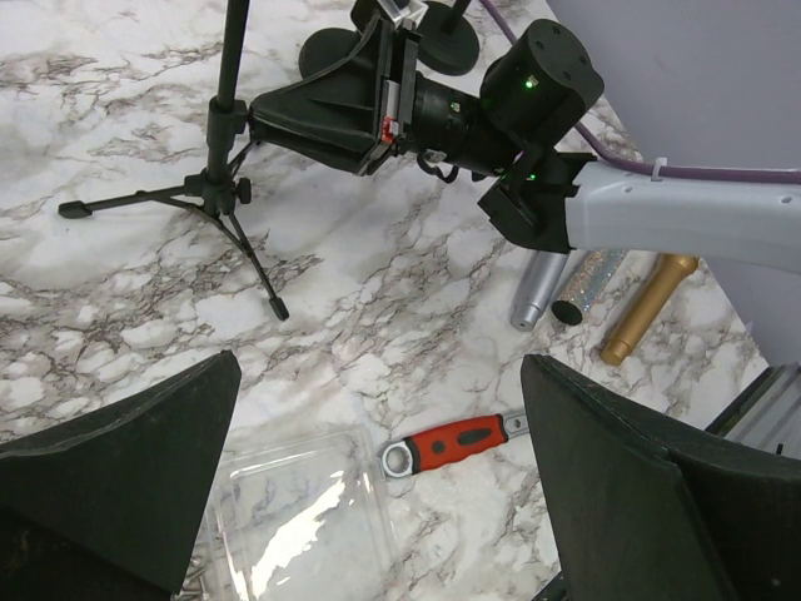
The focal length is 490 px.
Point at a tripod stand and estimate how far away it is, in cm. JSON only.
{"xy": [215, 184], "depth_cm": 38.4}
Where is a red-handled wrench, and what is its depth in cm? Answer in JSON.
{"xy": [429, 450], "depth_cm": 44.4}
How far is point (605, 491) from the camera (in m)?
0.091
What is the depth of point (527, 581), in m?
0.457
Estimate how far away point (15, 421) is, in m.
0.343
